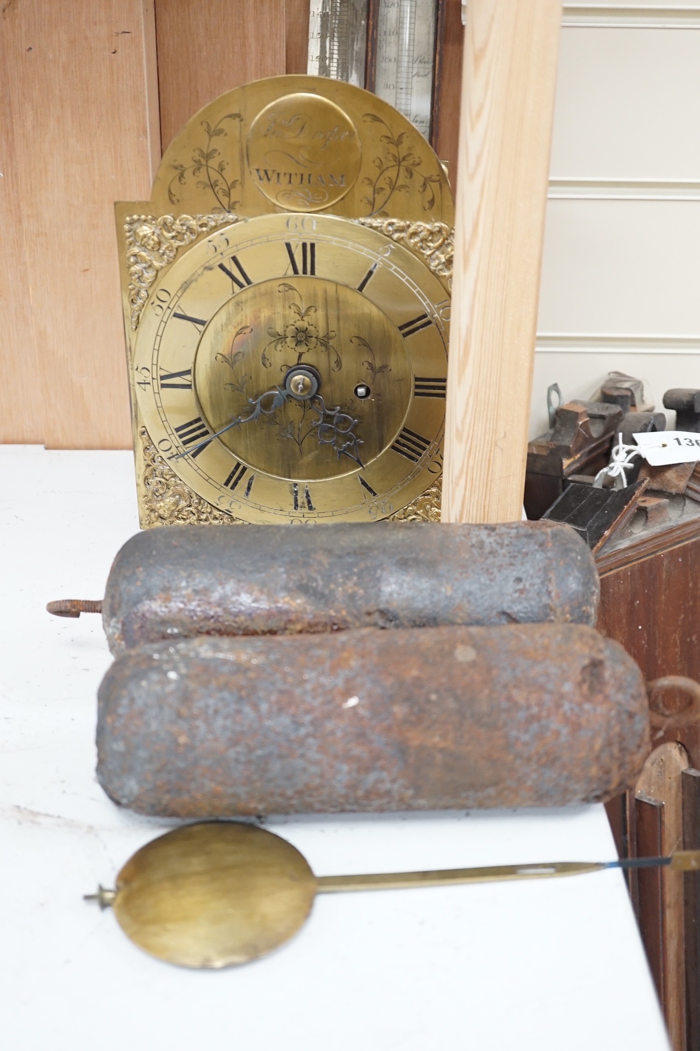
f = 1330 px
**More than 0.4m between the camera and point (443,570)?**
Yes.

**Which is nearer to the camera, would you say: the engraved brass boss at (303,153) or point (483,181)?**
Point (483,181).

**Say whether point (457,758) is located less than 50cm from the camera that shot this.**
No.

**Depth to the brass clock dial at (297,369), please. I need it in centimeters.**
109.3cm.

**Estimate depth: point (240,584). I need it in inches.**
33.8in.

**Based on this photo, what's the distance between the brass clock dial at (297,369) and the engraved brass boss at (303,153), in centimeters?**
17.2cm.

